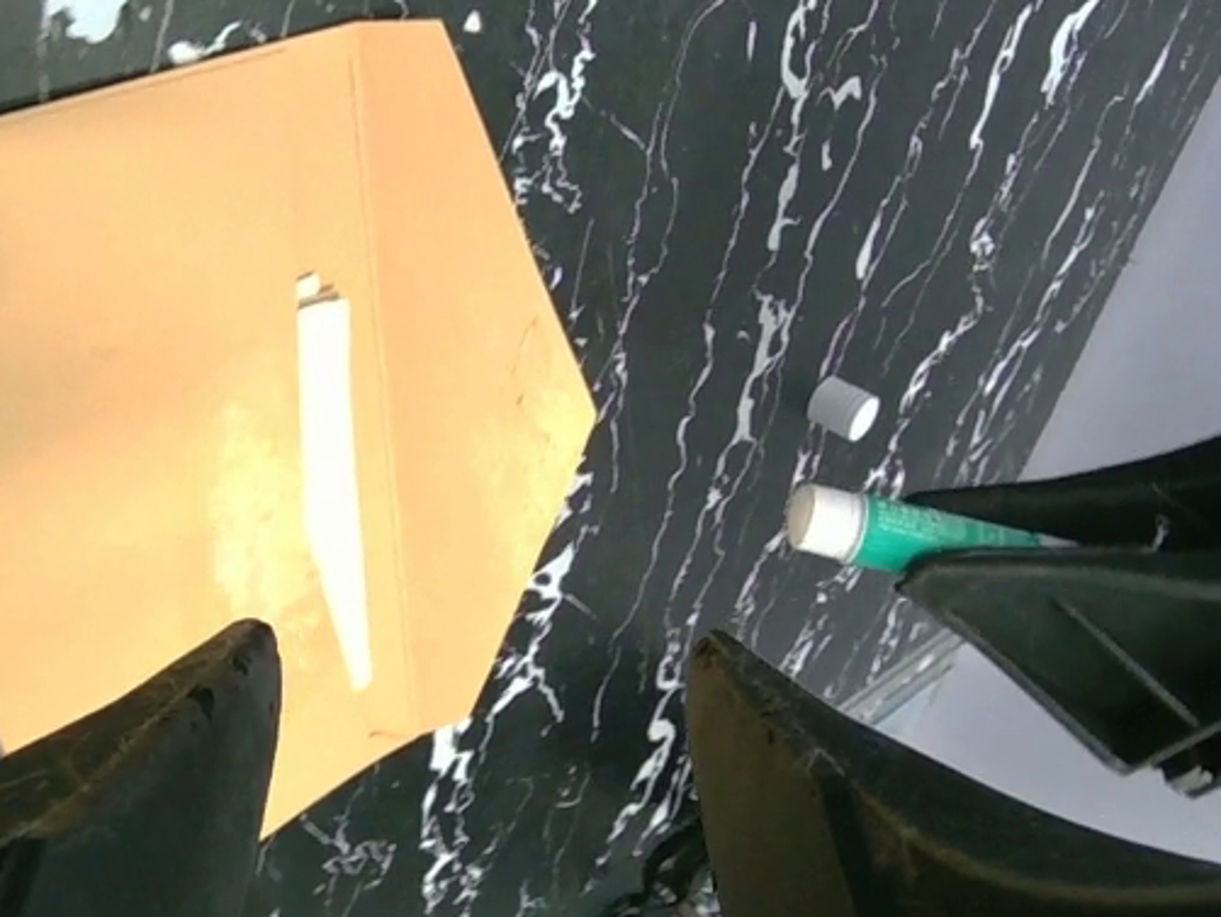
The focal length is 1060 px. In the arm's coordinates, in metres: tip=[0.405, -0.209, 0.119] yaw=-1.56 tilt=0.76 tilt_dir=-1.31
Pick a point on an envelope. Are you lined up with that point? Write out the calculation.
Envelope: at (166, 312)
Going straight down, the gripper lands at: (139, 359)
Error right in the image ≈ 0.007 m
Error up in the image ≈ 0.008 m
Image right, in the arm's axes = (cos(yaw), sin(yaw)) = (cos(-1.56), sin(-1.56)) = (0.011, -1.000)
Image up, in the arm's axes = (-sin(yaw), cos(yaw)) = (1.000, 0.011)
Move = error right × image right + error up × image up = 0.007 × (0.011, -1.000) + 0.008 × (1.000, 0.011) = (0.008, -0.007) m
New position = tip + move = (0.405, -0.209) + (0.008, -0.007) = (0.413, -0.216) m
Length of the move = √(0.008² + (-0.007)²) = 0.011 m
Lined up (within 0.02 m)? 0.011 < 0.02, so yes
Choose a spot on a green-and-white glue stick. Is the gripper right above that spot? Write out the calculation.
Green-and-white glue stick: at (867, 531)
Going straight down, the gripper lands at: (139, 359)
Error right in the image ≈ 0.139 m
Error up in the image ≈ -0.068 m
Image right, in the arm's axes = (cos(yaw), sin(yaw)) = (cos(-1.56), sin(-1.56)) = (0.011, -1.000)
Image up, in the arm's axes = (-sin(yaw), cos(yaw)) = (1.000, 0.011)
Move = error right × image right + error up × image up = 0.139 × (0.011, -1.000) + (-0.068) × (1.000, 0.011) = (-0.066, -0.140) m
New position = tip + move = (0.405, -0.209) + (-0.066, -0.140) = (0.339, -0.349) m
Length of the move = √((-0.066)² + (-0.140)²) = 0.155 m
Lined up (within 0.02 m)? 0.155 ≥ 0.02, so no
